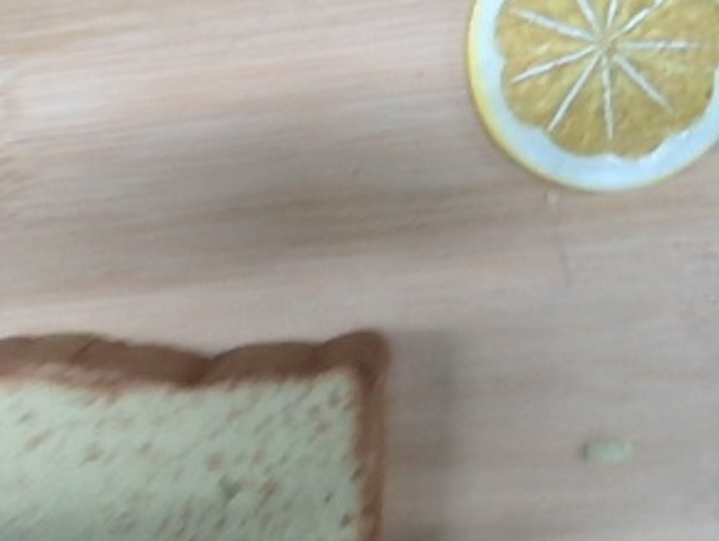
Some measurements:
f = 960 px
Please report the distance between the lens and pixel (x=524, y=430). ~22.9 centimetres
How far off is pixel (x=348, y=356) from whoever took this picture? ~21.4 centimetres
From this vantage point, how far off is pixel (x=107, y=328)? ~22.8 centimetres
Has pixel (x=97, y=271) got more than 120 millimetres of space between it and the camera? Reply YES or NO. YES
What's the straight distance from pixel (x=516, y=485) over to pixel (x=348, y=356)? ~5.6 centimetres
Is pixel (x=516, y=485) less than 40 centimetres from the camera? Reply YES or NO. YES
